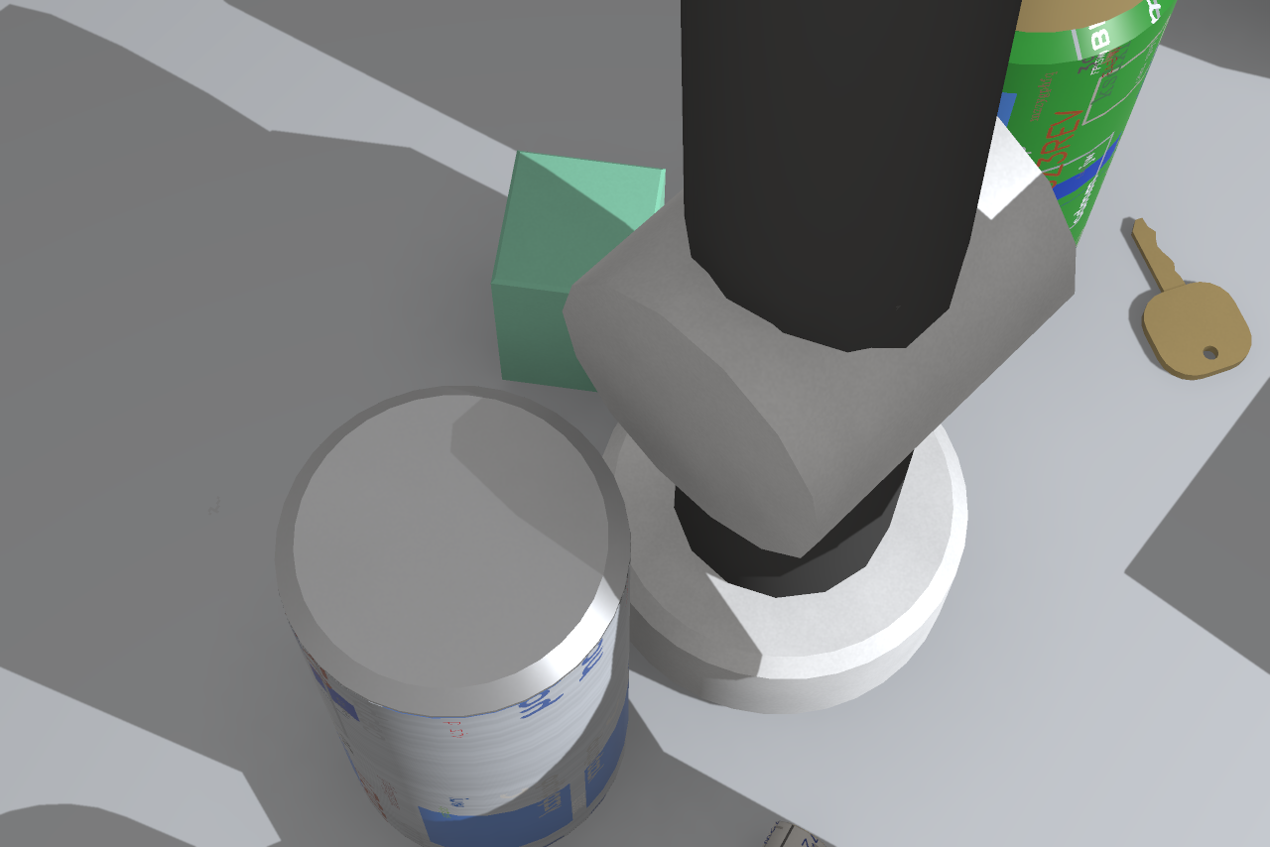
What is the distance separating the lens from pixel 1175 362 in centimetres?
52.5

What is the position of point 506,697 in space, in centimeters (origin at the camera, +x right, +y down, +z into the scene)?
(-2.3, 4.9, 36.6)

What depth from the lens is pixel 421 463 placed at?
382mm

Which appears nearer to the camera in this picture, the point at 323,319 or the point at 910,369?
the point at 910,369

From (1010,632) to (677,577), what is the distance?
0.09 m

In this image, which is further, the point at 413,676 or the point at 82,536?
the point at 82,536

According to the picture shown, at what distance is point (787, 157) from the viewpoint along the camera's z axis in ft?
1.00

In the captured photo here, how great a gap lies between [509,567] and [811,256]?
0.09m

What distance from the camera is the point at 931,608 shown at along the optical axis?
466 millimetres

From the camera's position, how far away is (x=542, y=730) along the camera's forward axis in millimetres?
389

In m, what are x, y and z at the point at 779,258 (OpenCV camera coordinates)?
(0.023, -0.027, 0.331)

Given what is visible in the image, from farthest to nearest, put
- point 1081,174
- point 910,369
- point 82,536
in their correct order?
point 82,536, point 1081,174, point 910,369

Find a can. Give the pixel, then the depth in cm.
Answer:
[464, 613], 36.9 cm

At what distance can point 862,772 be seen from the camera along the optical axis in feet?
1.58

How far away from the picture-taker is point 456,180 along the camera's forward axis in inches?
21.66

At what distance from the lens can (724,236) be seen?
1.102ft

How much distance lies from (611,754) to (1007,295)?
0.478 feet

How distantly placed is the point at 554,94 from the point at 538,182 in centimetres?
8.1
